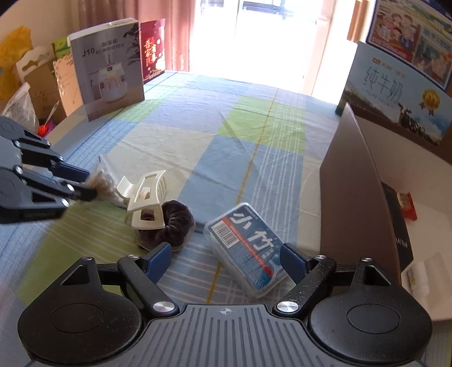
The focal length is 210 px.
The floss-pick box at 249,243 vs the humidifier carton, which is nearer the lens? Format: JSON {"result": "floss-pick box"}
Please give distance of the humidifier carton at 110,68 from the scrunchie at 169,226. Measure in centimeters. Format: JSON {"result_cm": 33.4}
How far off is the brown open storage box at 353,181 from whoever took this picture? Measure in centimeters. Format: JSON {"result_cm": 17.0}
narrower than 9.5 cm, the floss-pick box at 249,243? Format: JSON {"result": true}
